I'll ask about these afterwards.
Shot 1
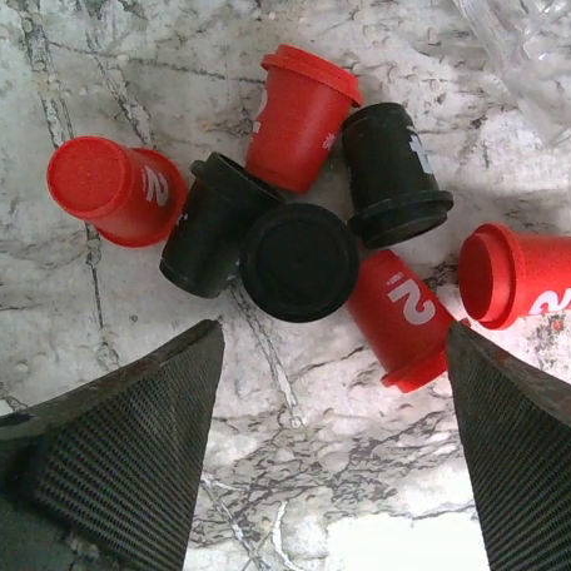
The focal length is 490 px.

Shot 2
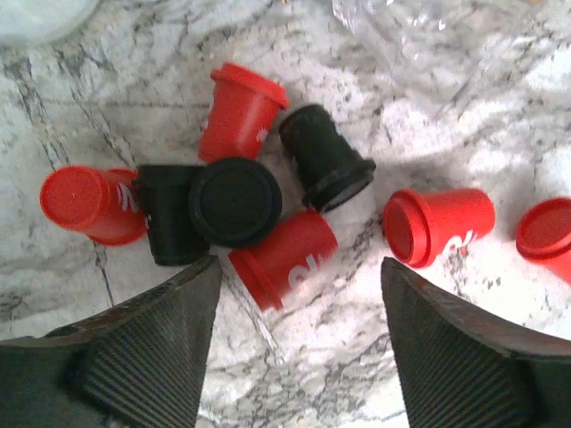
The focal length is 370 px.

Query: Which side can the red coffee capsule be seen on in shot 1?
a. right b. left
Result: b.
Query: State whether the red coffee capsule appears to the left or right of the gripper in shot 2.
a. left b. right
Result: b.
